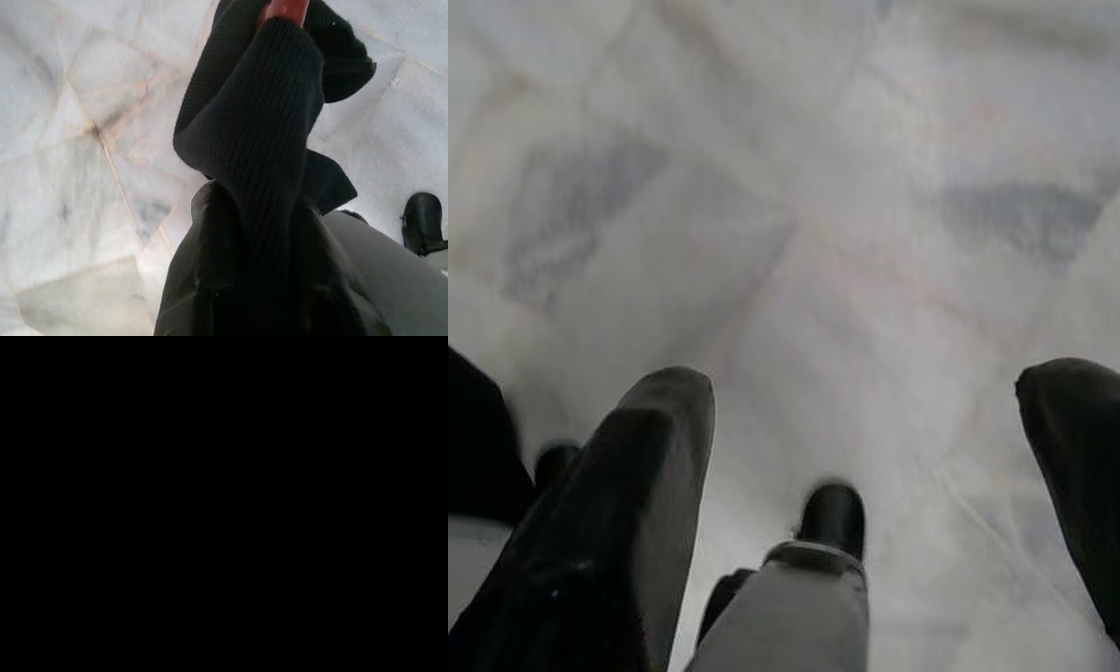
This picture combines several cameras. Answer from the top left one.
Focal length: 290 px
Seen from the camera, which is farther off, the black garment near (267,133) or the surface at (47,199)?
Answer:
Farther: the surface at (47,199)
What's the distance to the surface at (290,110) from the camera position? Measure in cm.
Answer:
The surface at (290,110) sits about 6.8 centimetres away.
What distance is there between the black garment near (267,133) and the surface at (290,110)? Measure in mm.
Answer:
It comes to 9 millimetres.
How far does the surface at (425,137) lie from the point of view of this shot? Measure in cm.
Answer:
Its depth is about 60.9 centimetres.
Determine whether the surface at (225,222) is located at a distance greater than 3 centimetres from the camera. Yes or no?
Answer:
Yes
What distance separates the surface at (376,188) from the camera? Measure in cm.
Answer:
I'd say 62.2 centimetres.
